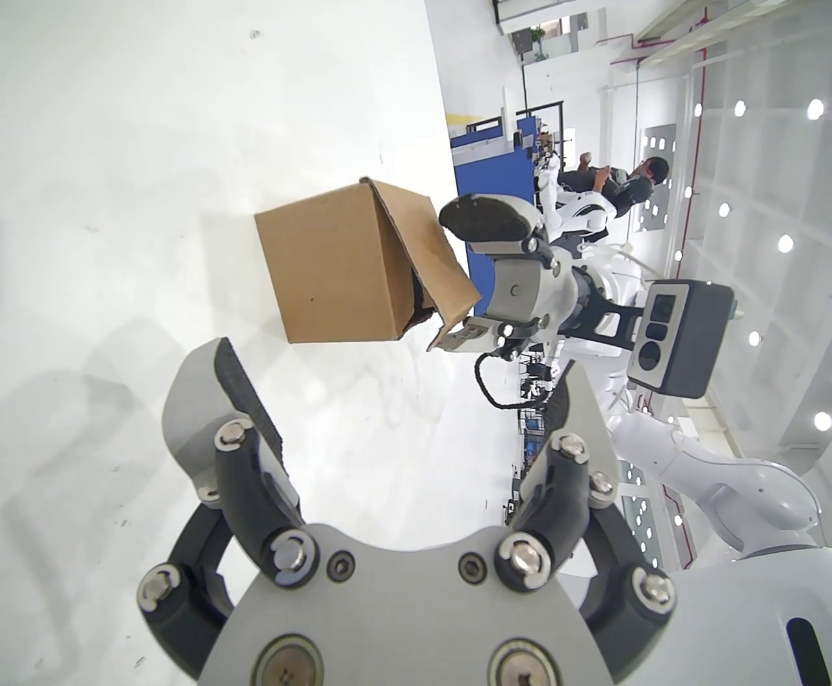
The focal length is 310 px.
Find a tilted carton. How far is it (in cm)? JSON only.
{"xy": [331, 273], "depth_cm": 17.4}
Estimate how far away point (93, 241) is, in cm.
11.1
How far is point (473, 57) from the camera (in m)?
3.550
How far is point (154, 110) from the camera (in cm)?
12.7
